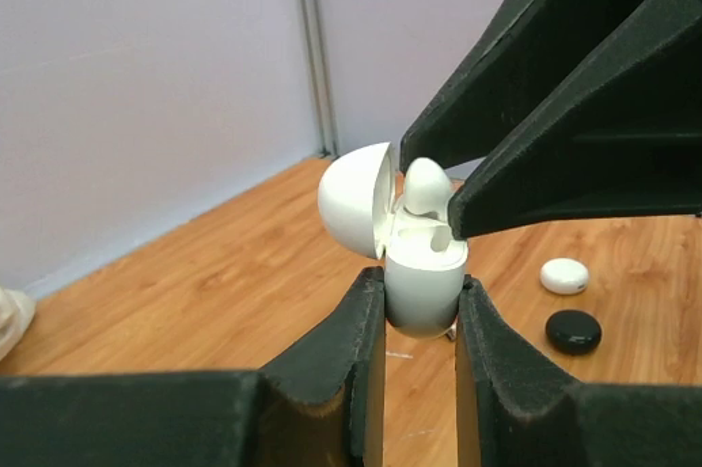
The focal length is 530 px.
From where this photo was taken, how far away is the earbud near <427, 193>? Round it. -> approx. 13 cm
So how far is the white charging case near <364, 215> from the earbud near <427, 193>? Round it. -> approx. 2 cm
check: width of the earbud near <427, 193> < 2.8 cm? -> yes
